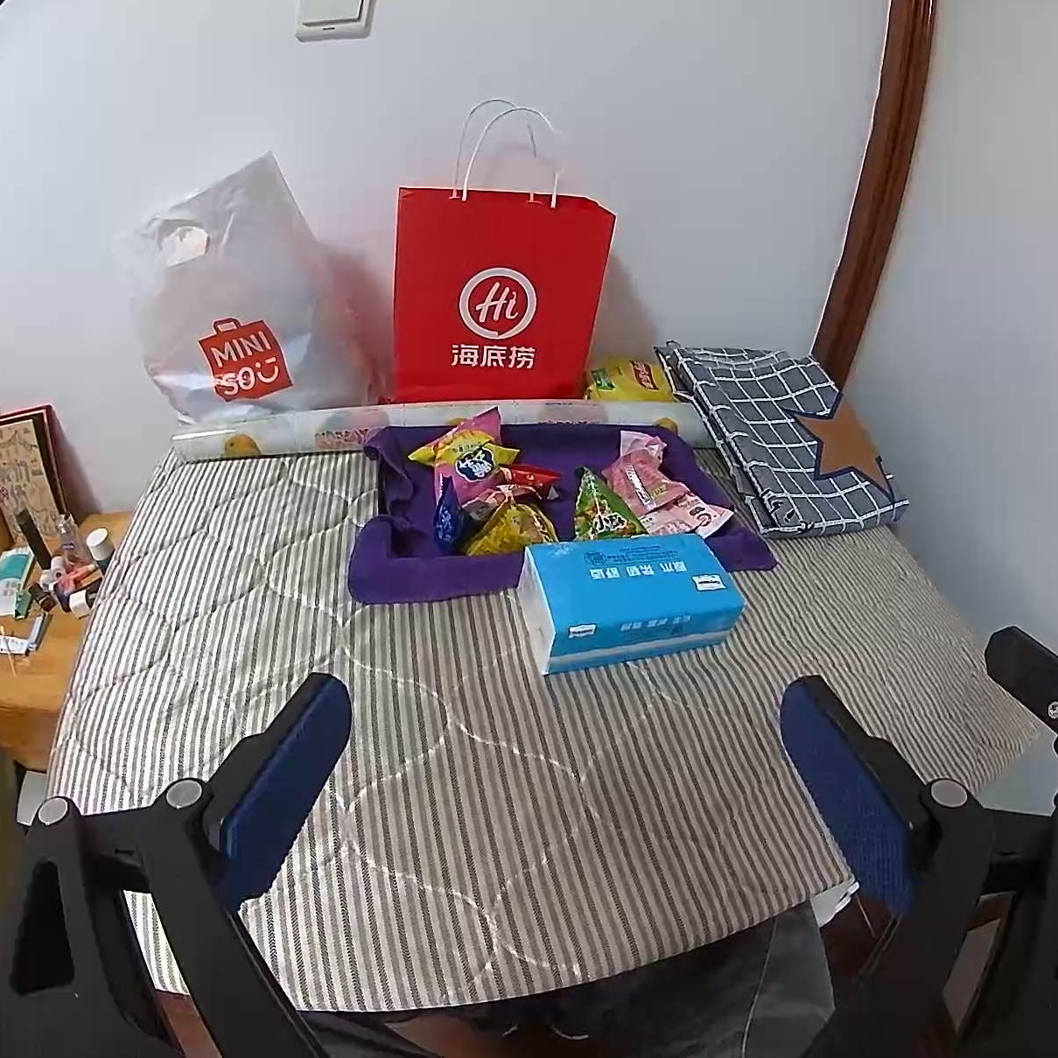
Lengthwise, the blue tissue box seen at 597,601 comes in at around 6.5 in.
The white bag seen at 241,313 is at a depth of 17.1 in.
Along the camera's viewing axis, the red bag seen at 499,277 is 20.9 in out.
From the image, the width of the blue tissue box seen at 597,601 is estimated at 3.6 in.
